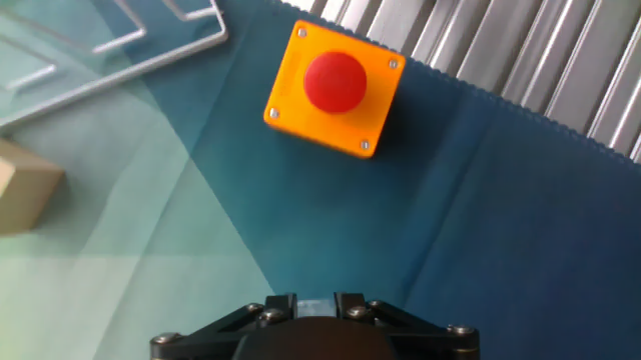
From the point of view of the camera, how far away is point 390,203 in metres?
0.363

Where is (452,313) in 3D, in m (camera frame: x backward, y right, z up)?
(-0.362, 0.103, -0.110)

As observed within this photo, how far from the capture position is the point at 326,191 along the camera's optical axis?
14.29 inches

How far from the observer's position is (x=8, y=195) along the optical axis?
1.002 feet

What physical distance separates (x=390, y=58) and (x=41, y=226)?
0.979 feet

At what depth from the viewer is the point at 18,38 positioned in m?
0.359

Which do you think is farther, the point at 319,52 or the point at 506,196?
the point at 506,196

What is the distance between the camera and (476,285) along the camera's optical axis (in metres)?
0.363

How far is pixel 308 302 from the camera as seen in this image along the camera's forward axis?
1.138ft

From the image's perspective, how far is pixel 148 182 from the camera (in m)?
0.361

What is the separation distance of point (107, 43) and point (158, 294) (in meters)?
0.203

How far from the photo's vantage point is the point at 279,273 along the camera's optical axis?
0.362 metres

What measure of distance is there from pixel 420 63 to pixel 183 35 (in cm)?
19.0

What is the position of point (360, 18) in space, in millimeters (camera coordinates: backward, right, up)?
(-366, 29, 127)

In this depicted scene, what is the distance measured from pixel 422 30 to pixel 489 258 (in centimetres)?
19.1

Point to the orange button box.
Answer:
[334, 88]
